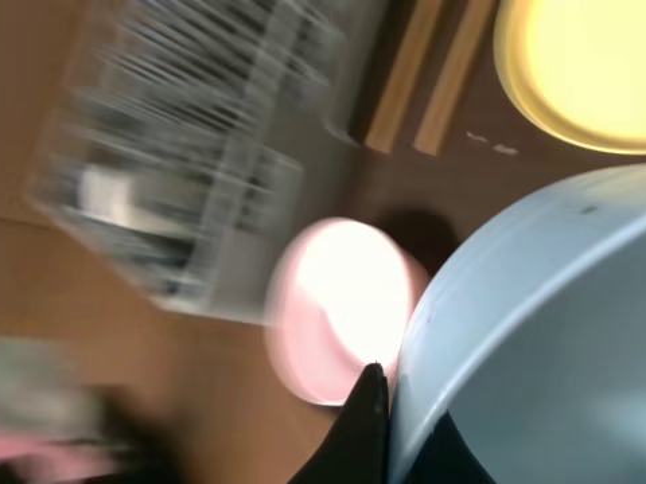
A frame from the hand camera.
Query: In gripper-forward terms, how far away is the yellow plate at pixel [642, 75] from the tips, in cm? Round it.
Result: about 19 centimeters
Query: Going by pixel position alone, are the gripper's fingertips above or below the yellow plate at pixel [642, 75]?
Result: below
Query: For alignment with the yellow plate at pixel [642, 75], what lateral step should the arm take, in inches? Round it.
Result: right: 6 inches
